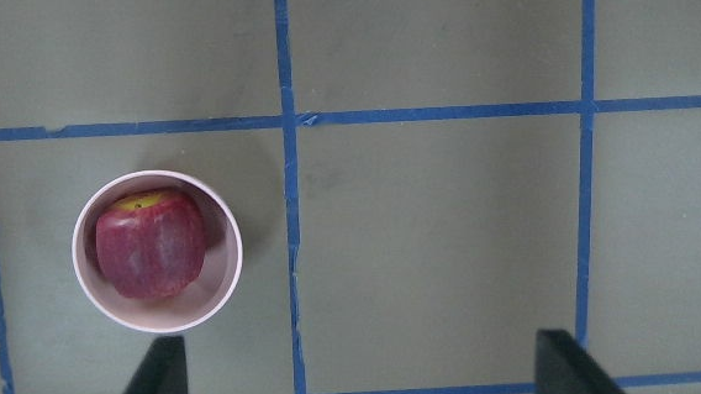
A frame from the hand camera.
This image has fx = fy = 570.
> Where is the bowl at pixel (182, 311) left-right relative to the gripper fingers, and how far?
From here, 4.4 inches left.
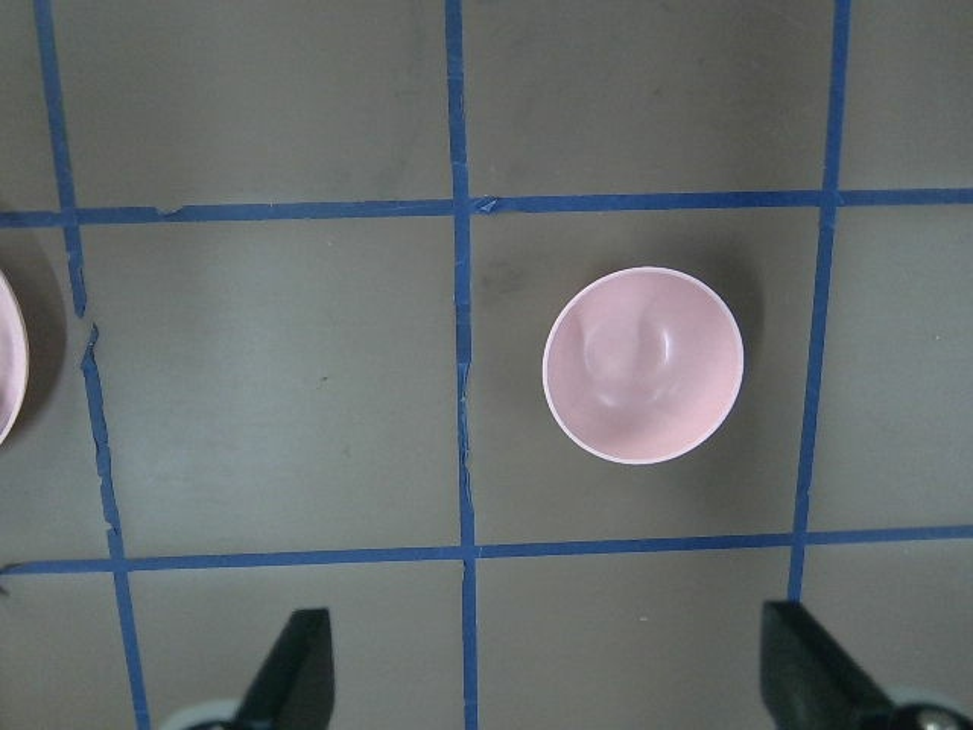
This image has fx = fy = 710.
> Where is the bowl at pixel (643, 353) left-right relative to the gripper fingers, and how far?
From here, 3.4 inches right.
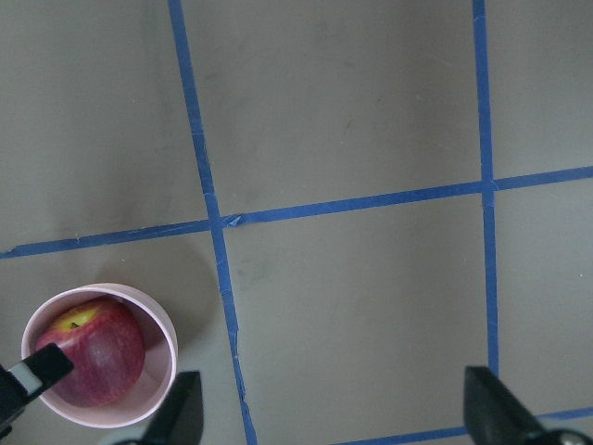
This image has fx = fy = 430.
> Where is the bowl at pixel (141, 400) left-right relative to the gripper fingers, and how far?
From here, 5.6 inches left.
